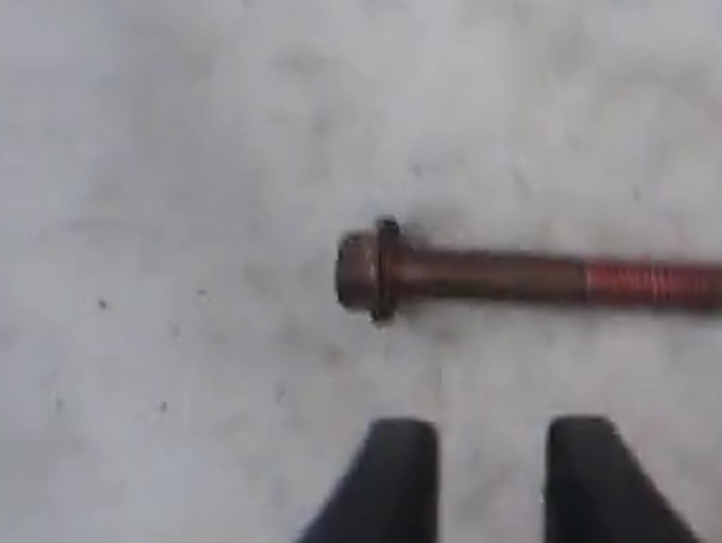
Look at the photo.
Q1. Pick the nearer of point (258, 463) and point (382, 440). Answer in a sentence.
A1. When point (258, 463) and point (382, 440) are compared by distance to the camera, the closer is point (382, 440).

Q2. depth of point (278, 87) relative to point (430, 443), how much more
Answer in a sentence.
A2. The distance from the camera to point (278, 87) exceeds that to point (430, 443) by 14.0 cm.

Q3. how far is it point (278, 87) to point (225, 122)
Answer in a sentence.
A3. The segment joining point (278, 87) and point (225, 122) has a length of 1.4 cm.

Q4. What's the spatial distance between point (382, 440) and point (692, 496)? Answer in a sentence.
A4. Point (692, 496) lies at a distance from point (382, 440) of about 13.6 cm.

Q5. Is point (692, 496) less than 9 cm from the camera?
A5. no

Q6. How far off is point (225, 122) from whoever took this picture? Answer in a sentence.
A6. The camera's distance to point (225, 122) comes out to 25.2 cm.

Q7. How far away does point (230, 279) sit from the point where this was shot? Answer in a sentence.
A7. Point (230, 279) is at a depth of 25.5 cm.

